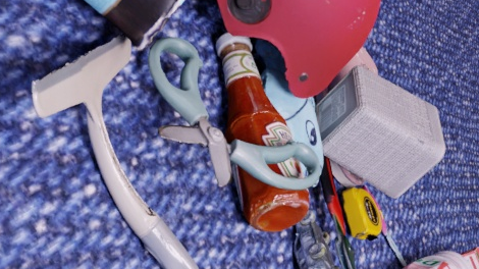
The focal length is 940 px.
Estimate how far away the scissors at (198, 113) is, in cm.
77.8
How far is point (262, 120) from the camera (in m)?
0.83
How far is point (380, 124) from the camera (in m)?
0.97
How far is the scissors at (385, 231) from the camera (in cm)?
114.7
